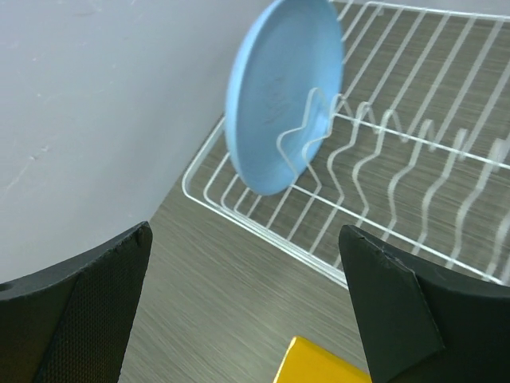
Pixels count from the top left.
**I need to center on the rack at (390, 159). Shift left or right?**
right

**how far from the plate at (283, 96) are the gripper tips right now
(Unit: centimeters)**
22

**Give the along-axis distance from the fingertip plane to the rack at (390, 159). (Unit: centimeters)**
18

